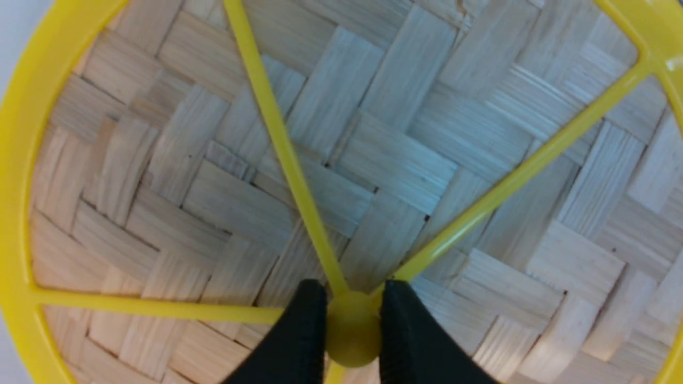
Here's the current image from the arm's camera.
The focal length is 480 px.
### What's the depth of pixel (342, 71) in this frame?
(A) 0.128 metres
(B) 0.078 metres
(A) 0.128 metres

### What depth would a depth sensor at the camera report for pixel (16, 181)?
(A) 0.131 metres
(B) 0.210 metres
(A) 0.131 metres

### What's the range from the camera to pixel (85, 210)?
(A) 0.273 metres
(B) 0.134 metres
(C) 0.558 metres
(B) 0.134 metres

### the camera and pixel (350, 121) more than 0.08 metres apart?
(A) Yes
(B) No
(A) Yes

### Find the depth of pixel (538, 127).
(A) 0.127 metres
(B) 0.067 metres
(A) 0.127 metres

